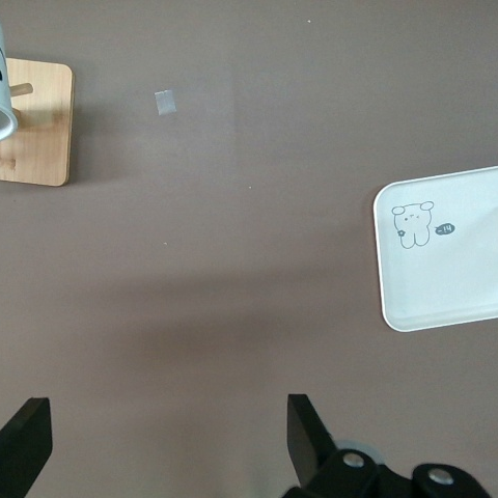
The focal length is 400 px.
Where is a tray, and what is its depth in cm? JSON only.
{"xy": [448, 272], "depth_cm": 57.6}
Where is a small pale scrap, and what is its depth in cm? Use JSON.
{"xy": [165, 98], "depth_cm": 54.1}
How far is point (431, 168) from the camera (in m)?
0.56
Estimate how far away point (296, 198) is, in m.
0.56
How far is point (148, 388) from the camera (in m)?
0.61
